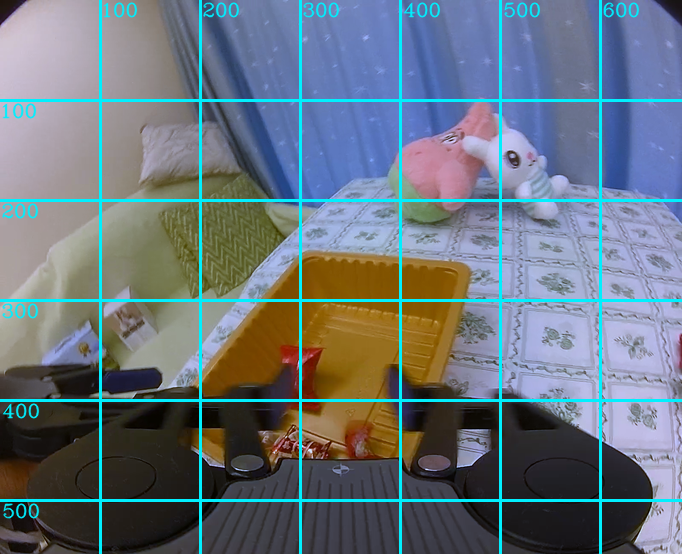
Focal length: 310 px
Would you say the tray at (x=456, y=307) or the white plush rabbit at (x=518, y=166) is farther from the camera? white plush rabbit
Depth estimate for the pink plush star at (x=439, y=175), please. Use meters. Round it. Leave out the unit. 0.44
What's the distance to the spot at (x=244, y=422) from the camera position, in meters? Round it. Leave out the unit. 0.07
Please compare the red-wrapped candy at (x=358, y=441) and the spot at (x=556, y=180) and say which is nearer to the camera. red-wrapped candy at (x=358, y=441)
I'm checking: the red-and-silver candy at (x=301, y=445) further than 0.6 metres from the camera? no
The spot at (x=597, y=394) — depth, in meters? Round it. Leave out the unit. 0.22
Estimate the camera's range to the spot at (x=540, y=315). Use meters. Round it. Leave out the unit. 0.31
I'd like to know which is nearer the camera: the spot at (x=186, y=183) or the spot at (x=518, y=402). spot at (x=518, y=402)
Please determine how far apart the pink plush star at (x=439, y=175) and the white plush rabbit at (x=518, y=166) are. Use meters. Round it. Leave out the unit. 0.13
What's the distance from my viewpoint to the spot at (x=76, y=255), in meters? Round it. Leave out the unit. 0.88
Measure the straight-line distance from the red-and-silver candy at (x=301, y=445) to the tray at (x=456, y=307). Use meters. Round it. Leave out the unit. 0.19
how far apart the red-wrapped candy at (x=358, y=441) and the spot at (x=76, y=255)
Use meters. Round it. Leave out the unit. 1.21
